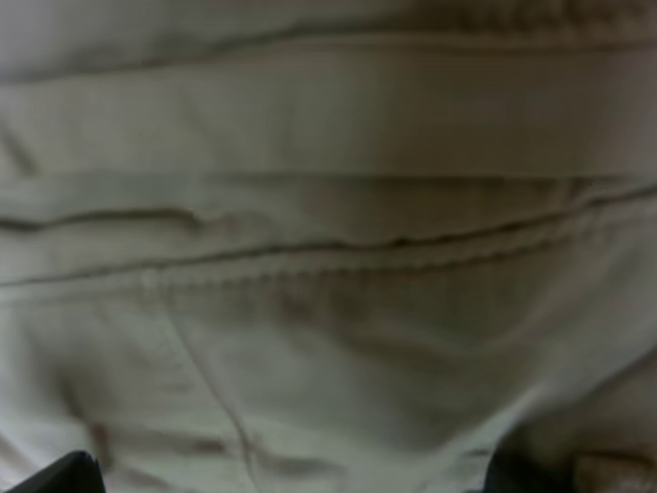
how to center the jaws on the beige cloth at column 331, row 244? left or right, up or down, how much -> 0.2 in right and 1.8 in up, then it's aligned.
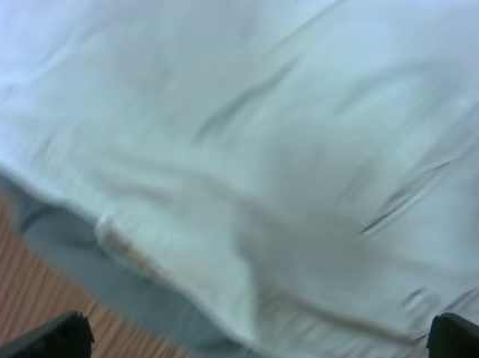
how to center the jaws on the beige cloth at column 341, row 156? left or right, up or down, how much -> 1.4 in right and 0.8 in up, then it's aligned.
